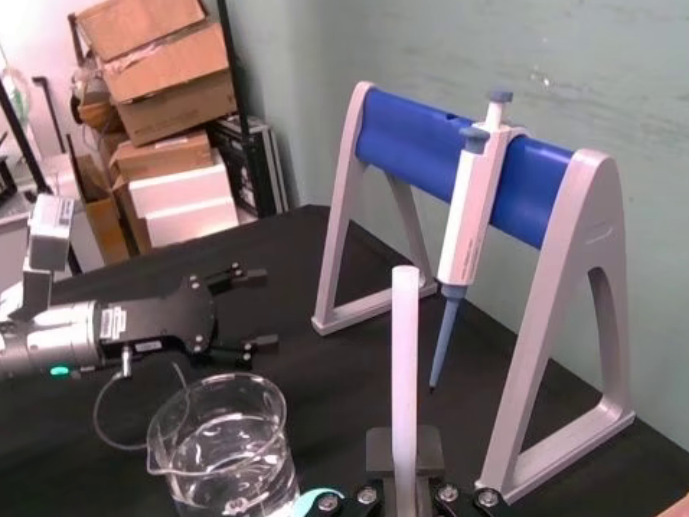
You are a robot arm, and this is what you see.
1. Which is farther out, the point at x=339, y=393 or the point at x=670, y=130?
The point at x=670, y=130.
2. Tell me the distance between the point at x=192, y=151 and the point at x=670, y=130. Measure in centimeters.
143.7 cm.
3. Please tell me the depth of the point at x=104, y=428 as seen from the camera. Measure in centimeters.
56.2 cm.
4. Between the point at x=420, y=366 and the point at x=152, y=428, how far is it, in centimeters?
28.9 cm.
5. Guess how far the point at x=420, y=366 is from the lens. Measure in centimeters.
59.2 cm.
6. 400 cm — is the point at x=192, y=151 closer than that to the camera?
Yes.
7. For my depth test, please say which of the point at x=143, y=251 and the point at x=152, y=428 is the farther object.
The point at x=143, y=251.
